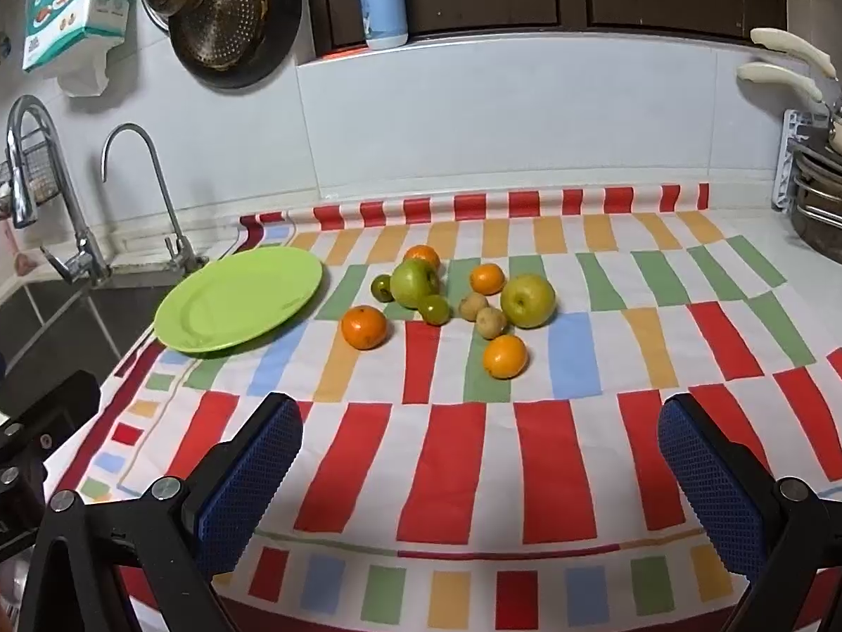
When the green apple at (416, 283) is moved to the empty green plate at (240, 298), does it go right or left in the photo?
left
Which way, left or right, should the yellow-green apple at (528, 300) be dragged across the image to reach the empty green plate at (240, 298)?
left
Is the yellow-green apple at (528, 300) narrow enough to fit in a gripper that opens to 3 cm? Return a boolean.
False
